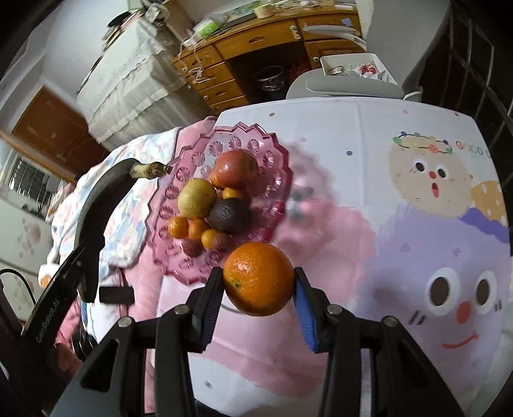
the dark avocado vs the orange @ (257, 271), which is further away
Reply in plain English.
The farther one is the dark avocado.
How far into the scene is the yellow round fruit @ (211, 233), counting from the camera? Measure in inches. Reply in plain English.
11 in.
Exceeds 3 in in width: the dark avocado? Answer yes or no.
No.
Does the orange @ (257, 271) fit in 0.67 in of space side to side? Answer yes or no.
No.
